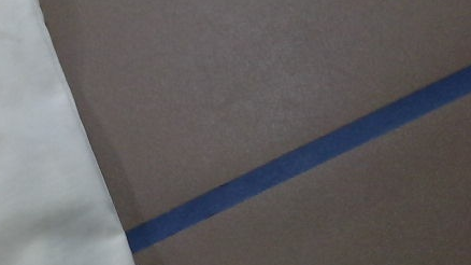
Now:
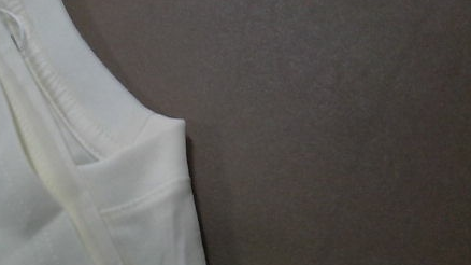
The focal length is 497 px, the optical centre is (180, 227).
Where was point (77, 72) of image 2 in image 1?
out of view
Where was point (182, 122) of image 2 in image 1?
out of view
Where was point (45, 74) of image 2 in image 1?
out of view
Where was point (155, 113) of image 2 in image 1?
out of view
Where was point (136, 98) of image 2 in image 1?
out of view
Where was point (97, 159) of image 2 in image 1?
out of view
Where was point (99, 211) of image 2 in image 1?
out of view
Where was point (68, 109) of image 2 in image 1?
out of view
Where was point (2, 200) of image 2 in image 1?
out of view
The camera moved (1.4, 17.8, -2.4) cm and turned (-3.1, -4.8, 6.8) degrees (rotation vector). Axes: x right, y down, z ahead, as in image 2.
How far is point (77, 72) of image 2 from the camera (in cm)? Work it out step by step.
Match in image 1: out of view, so can't triangulate
Depth ≈ 20.6 cm
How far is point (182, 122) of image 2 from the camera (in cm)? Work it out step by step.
Match in image 1: out of view, so can't triangulate
Depth ≈ 18.6 cm
